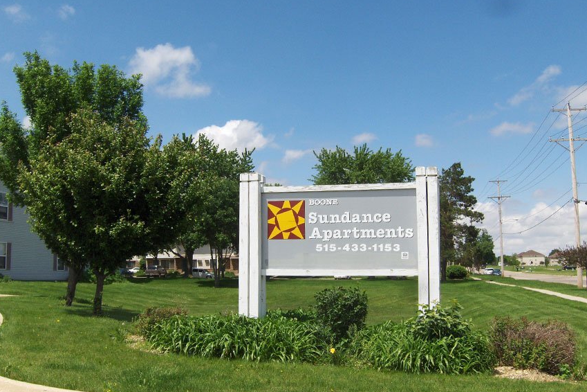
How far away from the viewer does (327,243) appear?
35.6 ft

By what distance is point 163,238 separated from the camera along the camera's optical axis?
587 inches

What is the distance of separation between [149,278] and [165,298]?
75.2 feet

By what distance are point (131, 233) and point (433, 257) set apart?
767 cm

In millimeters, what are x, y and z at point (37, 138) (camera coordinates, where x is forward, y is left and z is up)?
(17713, 8293, 1848)

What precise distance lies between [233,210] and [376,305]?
19.5m

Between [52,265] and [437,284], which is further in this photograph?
[52,265]

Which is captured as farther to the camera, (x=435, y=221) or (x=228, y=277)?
(x=228, y=277)

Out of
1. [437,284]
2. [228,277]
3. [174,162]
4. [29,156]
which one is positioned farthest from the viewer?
[228,277]

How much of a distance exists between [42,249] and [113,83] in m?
20.0

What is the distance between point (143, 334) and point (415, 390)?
573 centimetres

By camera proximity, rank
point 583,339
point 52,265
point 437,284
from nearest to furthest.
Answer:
point 437,284
point 583,339
point 52,265

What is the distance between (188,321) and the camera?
10.1 m

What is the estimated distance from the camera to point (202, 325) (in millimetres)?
9654

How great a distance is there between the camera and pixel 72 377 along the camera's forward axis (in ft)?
23.6

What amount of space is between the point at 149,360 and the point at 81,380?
153 centimetres

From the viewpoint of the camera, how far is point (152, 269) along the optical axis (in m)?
66.5

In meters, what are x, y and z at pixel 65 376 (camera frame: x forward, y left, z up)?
(7.23, 3.03, -2.39)

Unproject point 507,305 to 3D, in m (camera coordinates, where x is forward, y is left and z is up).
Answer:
(20.58, -8.09, -4.11)

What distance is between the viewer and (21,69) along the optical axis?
18.8 meters

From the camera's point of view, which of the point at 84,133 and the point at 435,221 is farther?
the point at 84,133

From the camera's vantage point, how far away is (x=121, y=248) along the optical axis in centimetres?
1424

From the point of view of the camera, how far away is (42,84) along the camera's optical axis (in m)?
18.2
